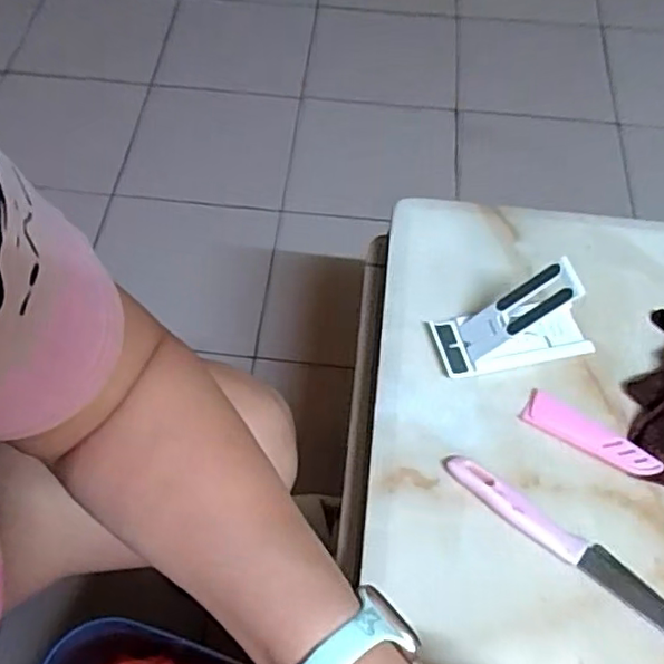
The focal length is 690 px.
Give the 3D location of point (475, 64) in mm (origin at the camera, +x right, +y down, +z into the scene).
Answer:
(305, -572, 1547)

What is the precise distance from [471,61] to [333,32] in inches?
12.03

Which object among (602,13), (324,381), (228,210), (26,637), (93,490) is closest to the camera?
(93,490)

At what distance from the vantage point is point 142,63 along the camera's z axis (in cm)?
142.6

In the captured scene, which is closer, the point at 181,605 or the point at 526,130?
the point at 181,605

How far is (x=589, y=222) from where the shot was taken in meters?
0.63

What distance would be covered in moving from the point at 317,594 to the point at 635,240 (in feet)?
1.50

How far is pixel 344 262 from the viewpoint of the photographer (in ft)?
3.62

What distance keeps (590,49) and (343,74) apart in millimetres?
516

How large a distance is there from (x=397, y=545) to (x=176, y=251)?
2.762 feet

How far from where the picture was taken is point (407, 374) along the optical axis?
0.53m

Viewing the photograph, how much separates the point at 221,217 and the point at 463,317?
0.70 m

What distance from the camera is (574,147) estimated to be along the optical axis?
1.41 m

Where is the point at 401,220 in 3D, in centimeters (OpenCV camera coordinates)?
(5.9, -9.7, 61.8)

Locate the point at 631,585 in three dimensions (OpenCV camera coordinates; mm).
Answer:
(193, 165, 453)

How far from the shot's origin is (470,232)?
0.61 meters

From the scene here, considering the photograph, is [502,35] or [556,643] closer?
[556,643]

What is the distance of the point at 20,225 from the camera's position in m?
0.25

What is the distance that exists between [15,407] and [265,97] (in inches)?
49.61

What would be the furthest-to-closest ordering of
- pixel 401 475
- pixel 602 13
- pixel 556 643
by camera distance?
pixel 602 13 → pixel 401 475 → pixel 556 643

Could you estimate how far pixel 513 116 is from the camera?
1388mm

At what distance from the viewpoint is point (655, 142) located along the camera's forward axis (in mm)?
1380

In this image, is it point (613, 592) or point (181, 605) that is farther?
point (181, 605)
